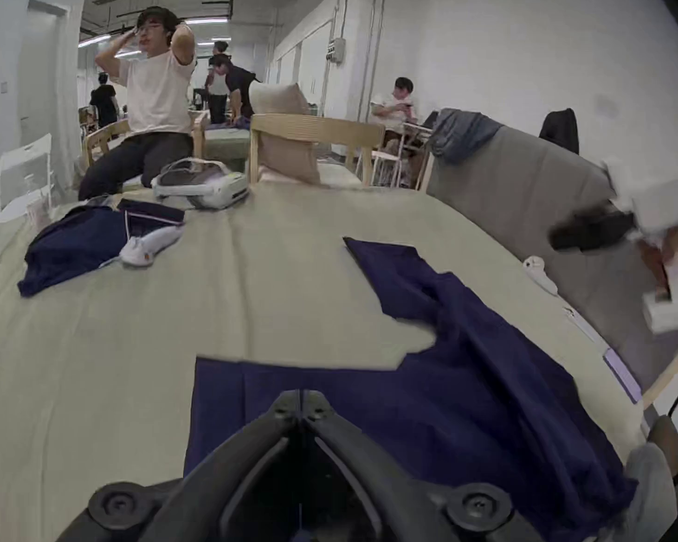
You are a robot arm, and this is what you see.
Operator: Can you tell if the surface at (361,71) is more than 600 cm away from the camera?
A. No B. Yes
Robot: A
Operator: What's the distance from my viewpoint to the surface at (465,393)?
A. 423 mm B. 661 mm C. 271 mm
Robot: C
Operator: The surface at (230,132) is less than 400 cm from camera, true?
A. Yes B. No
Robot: A
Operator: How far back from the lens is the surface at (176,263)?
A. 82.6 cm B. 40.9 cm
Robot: B
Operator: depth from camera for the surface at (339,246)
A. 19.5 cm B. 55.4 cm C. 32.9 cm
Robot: B
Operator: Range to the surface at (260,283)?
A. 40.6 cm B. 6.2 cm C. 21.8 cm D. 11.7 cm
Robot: A
